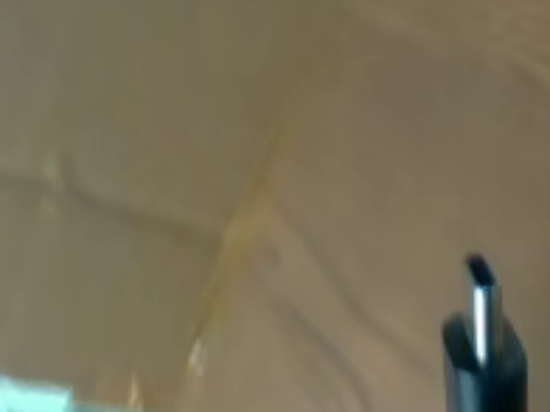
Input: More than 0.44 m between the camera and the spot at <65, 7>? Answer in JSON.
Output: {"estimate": true}
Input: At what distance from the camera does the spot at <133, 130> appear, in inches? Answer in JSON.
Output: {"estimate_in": 35.5}
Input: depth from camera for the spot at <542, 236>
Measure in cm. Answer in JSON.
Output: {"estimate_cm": 47.3}
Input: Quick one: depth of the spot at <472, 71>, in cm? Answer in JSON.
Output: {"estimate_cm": 59.8}
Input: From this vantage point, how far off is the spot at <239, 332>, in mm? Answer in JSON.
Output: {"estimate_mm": 879}
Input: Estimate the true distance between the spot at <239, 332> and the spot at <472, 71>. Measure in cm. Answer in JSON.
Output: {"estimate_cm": 38.5}
